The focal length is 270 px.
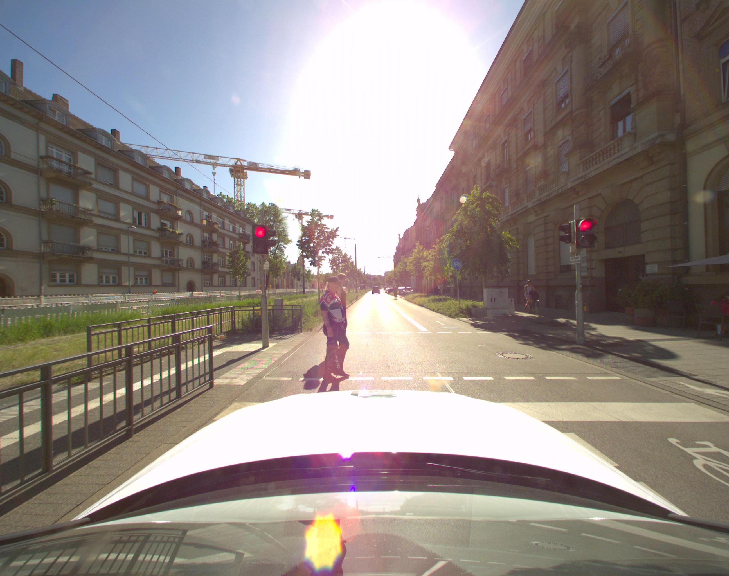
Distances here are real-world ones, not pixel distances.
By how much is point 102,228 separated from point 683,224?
38955 millimetres

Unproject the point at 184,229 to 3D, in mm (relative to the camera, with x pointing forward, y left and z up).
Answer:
(36135, 24561, 7486)

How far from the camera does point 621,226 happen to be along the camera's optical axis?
11.9 meters

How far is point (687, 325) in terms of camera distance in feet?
27.2

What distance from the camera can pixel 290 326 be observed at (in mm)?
10166

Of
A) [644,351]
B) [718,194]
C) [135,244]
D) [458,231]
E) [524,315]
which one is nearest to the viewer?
[644,351]

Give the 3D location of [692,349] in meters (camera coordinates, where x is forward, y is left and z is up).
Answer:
(6.04, -7.14, -1.37)

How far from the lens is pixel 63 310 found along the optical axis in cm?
1223

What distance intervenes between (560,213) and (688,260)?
21.6ft

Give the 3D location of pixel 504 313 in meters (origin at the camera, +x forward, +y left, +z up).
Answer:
(14.25, -7.04, -1.41)

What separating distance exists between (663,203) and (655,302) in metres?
3.74

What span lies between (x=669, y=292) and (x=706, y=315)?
1.94 m

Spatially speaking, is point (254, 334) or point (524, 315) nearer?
point (254, 334)

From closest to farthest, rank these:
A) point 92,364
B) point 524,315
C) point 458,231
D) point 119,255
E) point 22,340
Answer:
1. point 92,364
2. point 22,340
3. point 524,315
4. point 458,231
5. point 119,255

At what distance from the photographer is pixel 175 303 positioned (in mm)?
19244

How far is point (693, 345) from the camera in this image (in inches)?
248

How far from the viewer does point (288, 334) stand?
907 centimetres

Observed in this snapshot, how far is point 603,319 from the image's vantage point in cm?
1080

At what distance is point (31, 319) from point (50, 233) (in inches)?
662

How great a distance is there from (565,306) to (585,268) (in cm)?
245

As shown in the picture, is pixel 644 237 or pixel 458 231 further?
pixel 458 231

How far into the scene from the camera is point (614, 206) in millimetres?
12164

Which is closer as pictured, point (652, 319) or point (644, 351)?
point (644, 351)
